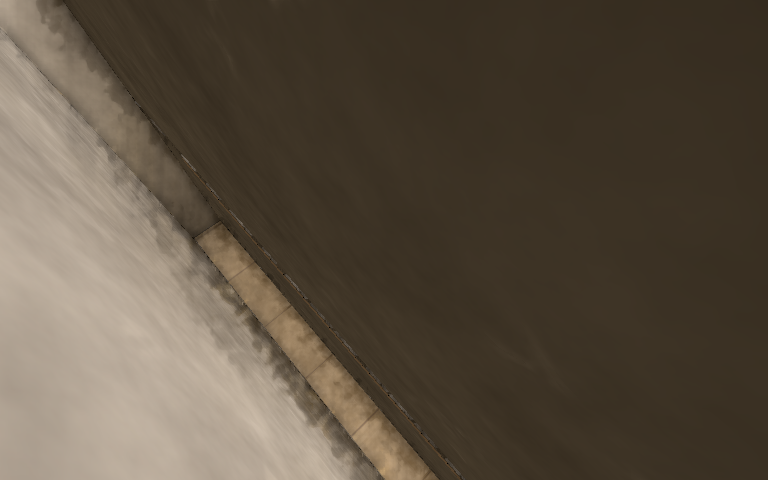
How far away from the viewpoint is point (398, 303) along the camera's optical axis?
34.0 cm

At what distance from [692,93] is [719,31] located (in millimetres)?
12

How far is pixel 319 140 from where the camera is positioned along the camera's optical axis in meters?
0.241

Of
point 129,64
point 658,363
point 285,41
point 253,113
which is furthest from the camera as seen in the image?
point 129,64

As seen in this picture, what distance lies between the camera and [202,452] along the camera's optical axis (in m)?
0.213

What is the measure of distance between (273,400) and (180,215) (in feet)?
4.957

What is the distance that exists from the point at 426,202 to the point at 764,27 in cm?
13.1

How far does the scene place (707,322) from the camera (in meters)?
0.106

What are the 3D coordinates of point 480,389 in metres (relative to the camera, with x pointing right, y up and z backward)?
(0.078, -0.121, -0.312)

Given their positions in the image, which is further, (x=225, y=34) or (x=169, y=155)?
(x=169, y=155)

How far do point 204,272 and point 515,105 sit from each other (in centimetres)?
111.5

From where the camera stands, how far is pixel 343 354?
1.272 m

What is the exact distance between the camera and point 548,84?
0.320 ft

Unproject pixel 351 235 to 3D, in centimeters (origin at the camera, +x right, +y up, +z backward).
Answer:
(-2.7, 0.4, -31.9)

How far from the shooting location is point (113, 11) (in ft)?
1.722

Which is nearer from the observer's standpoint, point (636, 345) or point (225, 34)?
point (636, 345)

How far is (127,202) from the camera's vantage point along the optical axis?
0.700 m

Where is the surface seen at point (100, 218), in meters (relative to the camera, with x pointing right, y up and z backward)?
(-0.300, 0.023, -0.410)

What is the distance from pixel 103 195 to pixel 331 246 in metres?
0.359

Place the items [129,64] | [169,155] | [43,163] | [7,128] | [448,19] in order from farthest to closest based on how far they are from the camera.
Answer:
[169,155] → [129,64] → [43,163] → [7,128] → [448,19]

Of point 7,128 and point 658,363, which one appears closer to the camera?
point 658,363

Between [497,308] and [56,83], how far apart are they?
1.445 m

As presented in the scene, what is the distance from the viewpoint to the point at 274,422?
44.4 cm
